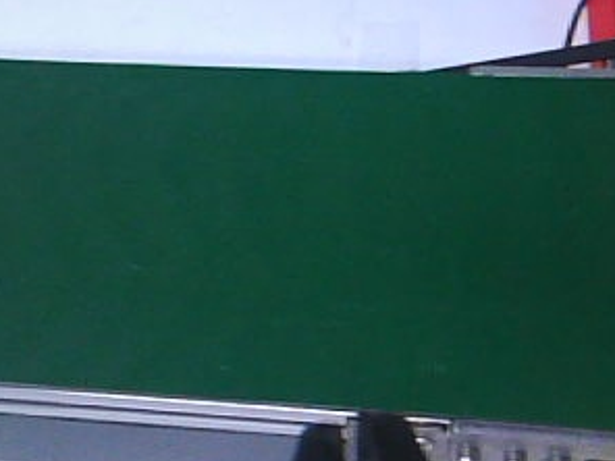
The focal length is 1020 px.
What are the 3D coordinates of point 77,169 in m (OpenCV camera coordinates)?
(-0.088, -0.024, 0.399)

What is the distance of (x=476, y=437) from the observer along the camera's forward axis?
32.0cm

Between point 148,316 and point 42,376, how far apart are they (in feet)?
0.13

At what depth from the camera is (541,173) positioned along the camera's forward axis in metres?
0.38

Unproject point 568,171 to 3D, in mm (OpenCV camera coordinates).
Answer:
(96, -22, 373)

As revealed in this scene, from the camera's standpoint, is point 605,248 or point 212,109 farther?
point 212,109

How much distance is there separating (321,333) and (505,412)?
6.7 centimetres

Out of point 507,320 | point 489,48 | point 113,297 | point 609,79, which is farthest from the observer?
point 489,48

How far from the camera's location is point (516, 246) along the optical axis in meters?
0.36

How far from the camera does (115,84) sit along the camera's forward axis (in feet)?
1.39

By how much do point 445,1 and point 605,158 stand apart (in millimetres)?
186

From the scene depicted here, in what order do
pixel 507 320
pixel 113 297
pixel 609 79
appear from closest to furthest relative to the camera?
1. pixel 507 320
2. pixel 113 297
3. pixel 609 79

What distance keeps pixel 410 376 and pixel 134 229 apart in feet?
0.39

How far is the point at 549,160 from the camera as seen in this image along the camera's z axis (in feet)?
1.24

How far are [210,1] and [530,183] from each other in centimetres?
24.7

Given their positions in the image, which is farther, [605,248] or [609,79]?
[609,79]

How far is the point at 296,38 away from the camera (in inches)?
20.80

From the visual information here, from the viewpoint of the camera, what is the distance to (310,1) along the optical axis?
54.3 cm

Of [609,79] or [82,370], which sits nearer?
[82,370]

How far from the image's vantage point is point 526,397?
325mm

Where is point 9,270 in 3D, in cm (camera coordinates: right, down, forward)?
(-10.8, 1.5, 37.6)

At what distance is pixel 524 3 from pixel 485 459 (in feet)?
0.91

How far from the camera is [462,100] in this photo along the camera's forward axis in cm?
39.8
